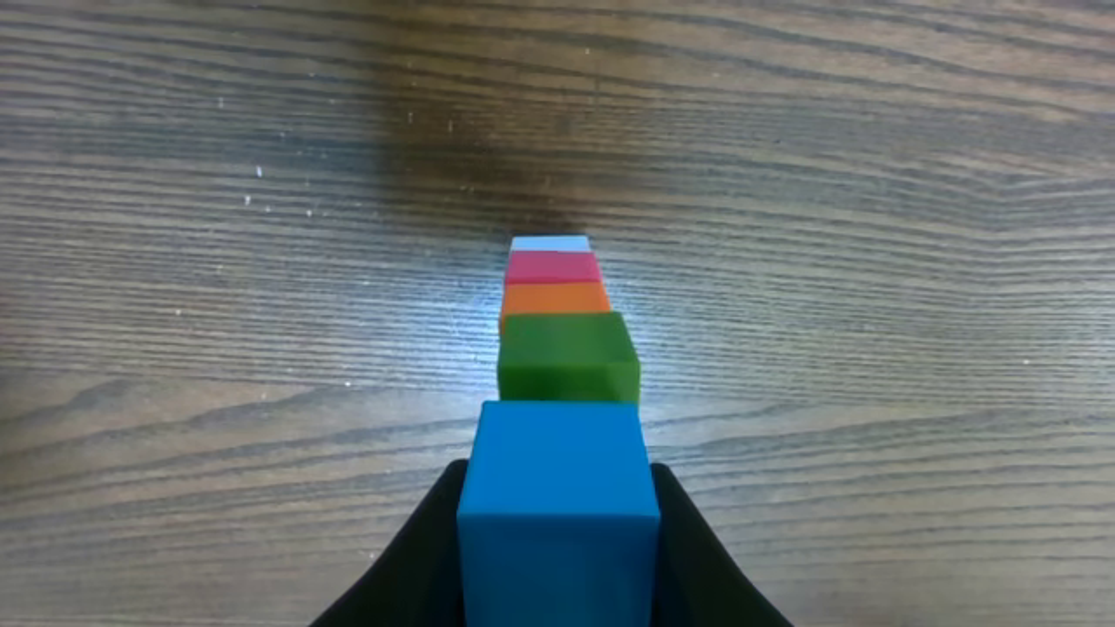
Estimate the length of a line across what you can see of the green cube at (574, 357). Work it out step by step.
Physical span ≈ 2.5 cm
Edges: (499, 357), (636, 357)
Span in pixels = 636 - 499 = 137 px
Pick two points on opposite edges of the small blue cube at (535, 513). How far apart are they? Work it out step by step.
Physical span ≈ 2.6 cm
Edges: (459, 513), (659, 513)
Span in pixels = 659 - 459 = 200 px
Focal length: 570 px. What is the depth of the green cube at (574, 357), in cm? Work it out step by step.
Depth = focal length × physical span / span in pixels = 570 × 2.5 / 137 = 10.4 cm
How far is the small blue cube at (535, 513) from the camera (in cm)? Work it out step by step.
Depth = focal length × physical span / span in pixels = 570 × 2.6 / 200 = 7.4 cm
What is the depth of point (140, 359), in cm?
21.2
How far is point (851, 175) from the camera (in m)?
0.193
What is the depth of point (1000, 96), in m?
0.185
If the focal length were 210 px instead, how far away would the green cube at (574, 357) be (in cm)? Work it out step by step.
Depth = focal length × physical span / span in pixels = 210 × 2.5 / 137 = 3.8 cm
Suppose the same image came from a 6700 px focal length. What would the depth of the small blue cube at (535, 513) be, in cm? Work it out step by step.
Depth = focal length × physical span / span in pixels = 6700 × 2.6 / 200 = 87.1 cm
